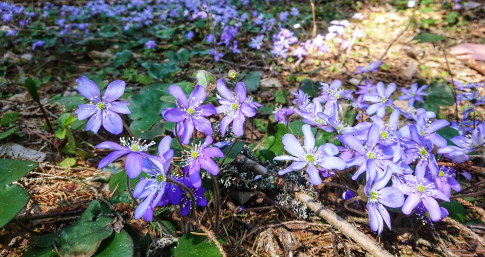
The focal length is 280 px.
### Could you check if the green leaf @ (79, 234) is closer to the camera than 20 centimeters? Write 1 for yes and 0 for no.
1

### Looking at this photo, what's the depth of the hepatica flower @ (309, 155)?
11.5 centimeters.

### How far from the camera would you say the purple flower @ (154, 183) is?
10.5 centimeters.

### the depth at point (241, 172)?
14.4 centimeters.

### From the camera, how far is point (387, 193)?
10.7 centimeters.

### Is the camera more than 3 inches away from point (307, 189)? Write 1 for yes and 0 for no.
1

